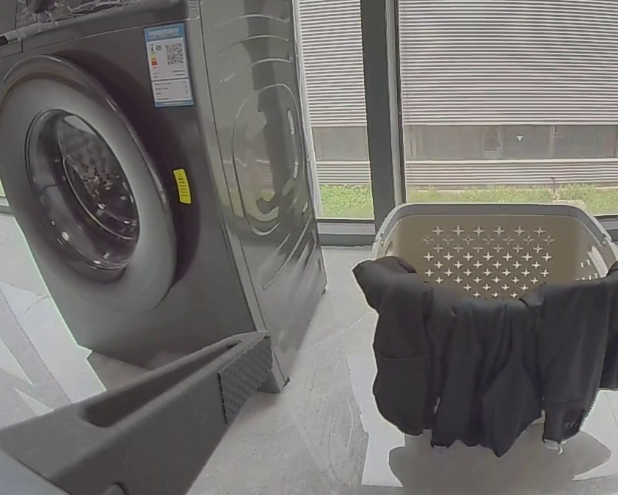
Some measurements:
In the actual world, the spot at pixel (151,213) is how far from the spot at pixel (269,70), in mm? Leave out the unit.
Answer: 327
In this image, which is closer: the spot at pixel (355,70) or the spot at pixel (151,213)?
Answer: spot at pixel (151,213)
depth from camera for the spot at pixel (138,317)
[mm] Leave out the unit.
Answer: 805
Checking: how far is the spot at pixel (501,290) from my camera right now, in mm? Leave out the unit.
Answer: 733
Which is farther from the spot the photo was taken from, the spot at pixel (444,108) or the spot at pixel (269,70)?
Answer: spot at pixel (444,108)
